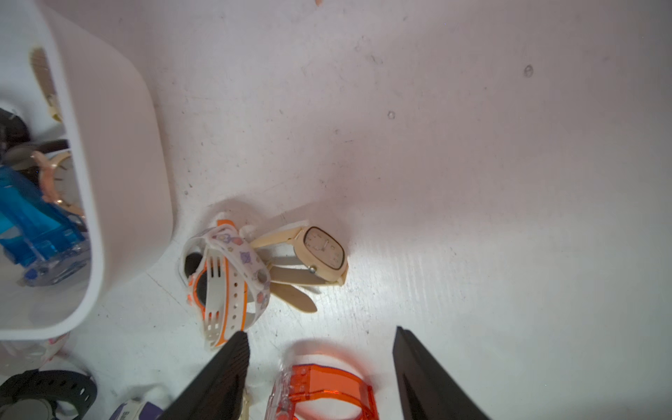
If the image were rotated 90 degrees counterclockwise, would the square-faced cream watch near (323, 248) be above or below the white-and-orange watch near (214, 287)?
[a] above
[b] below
[a]

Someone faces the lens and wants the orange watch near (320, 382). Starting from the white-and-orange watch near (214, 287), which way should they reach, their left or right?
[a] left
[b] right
[a]

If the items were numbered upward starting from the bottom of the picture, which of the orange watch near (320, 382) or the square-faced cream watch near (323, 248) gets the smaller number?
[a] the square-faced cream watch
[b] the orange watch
[b]

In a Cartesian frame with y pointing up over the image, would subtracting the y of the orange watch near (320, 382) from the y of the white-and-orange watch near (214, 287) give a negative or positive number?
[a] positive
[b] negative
[a]

